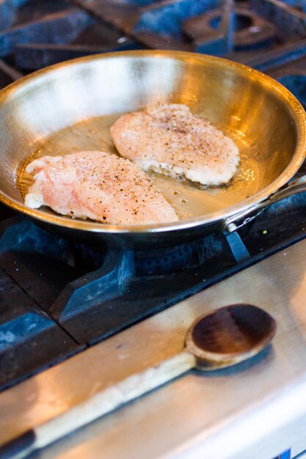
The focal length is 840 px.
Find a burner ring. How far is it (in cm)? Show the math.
Location: (243, 28)
Opposite edges: (183, 24), (276, 31)
Span in pixels = √((276 − 183)² + (31 − 24)²) = 93 px
True span ≈ 11.1 cm
Distance from the camera = focal length × true span / span in pixels = 840 × 11.1 / 93 = 100.3 cm
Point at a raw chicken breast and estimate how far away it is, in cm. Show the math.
Location: (97, 189)
Opposite edges: (26, 170), (173, 210)
Span in pixels = √((173 − 26)² + (210 − 170)²) = 152 px
True span ≈ 13.6 cm
Distance from the camera = focal length × true span / span in pixels = 840 × 13.6 / 152 = 75.2 cm
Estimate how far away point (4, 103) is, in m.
0.825
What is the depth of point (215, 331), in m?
0.629
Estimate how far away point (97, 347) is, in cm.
64.0
